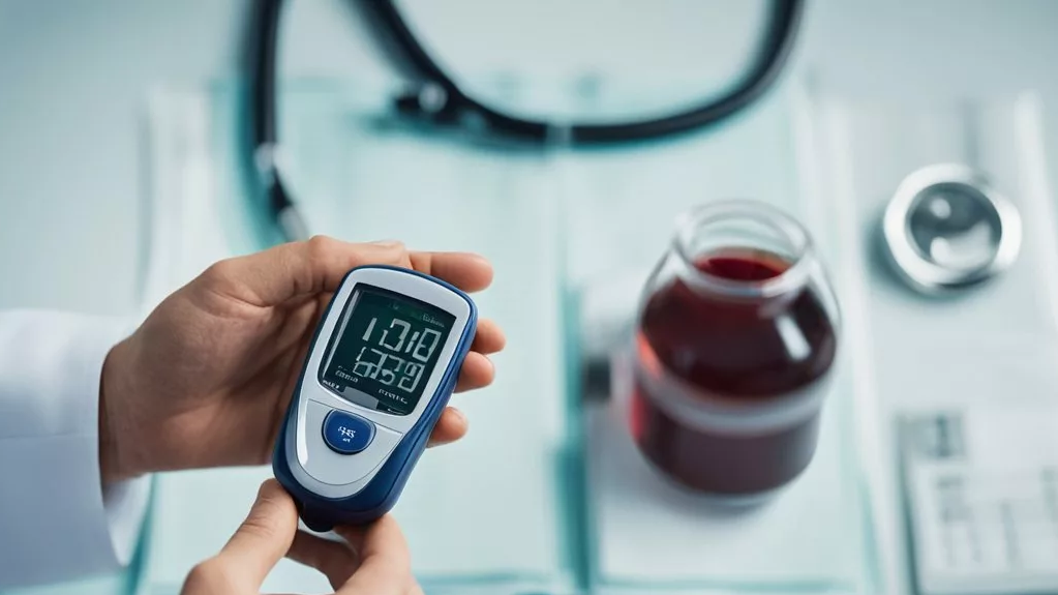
* **the stethoscope chest piece at (949, 231) aperture needed:** 2.0 inches
* **the stethoscope chest piece at (949, 231)/the blood glucose meter at (370, 391) farther from lens:** the stethoscope chest piece
* **gripper opening for the glass jar at (733, 350):** 2.6 inches
* **the blood glucose meter at (370, 391) est. width:** 1.8 inches
* **point-to-point distance the stethoscope chest piece at (949, 231)–the glass jar at (733, 350):** 5.5 inches
* **the blood glucose meter at (370, 391) end-to-end length:** 3.4 inches
